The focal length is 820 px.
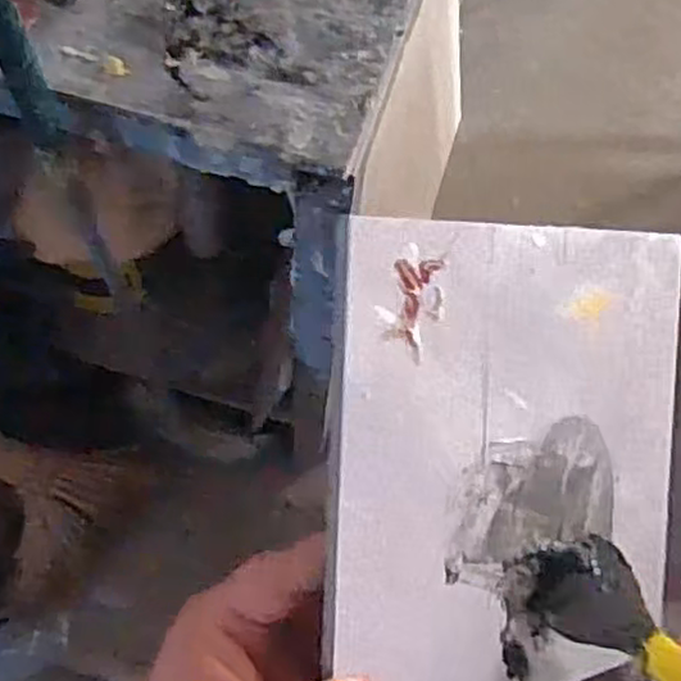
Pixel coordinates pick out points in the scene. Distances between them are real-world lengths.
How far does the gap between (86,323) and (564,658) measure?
761mm

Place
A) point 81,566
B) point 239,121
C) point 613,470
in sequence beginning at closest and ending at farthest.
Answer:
point 613,470
point 239,121
point 81,566

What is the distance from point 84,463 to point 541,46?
1053 millimetres

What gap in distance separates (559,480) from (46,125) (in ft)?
1.172

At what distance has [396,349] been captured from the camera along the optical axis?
301 mm

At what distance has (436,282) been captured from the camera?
1.012 feet

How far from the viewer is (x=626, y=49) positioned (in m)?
1.470

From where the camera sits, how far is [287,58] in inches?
20.03

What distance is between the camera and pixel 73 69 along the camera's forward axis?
1.636 feet

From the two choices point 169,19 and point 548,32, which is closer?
point 169,19

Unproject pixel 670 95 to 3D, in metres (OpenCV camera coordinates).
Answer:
(0.569, -0.427, 1.438)

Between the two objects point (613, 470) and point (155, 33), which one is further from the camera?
point (155, 33)

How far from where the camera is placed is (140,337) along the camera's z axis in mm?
1029

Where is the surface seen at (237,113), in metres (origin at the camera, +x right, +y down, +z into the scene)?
(-0.064, -0.140, 0.492)

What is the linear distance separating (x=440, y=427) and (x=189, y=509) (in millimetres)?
872

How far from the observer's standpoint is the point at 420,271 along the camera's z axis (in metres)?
0.304

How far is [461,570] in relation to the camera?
13.14 inches

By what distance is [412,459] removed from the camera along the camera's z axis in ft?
1.026

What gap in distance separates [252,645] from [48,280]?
747 millimetres

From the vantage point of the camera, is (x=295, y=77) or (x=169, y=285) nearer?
(x=295, y=77)

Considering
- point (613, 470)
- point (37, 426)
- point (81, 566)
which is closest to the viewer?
point (613, 470)

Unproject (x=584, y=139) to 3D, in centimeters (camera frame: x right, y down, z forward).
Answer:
(41.1, -34.4, 140.1)

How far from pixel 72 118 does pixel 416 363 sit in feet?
1.116
